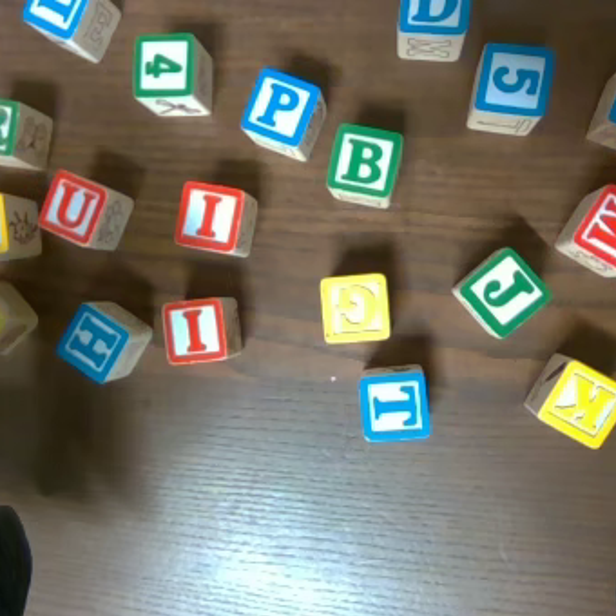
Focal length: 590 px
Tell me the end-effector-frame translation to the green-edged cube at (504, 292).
Right 8.6 cm, down 2.4 cm, forward 17.0 cm
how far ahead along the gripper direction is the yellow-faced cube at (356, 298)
17.8 cm
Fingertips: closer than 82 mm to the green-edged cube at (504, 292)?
No
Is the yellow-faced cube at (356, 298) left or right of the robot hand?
Right
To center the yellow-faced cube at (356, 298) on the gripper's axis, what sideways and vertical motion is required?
Right 2.1 cm, down 3.0 cm
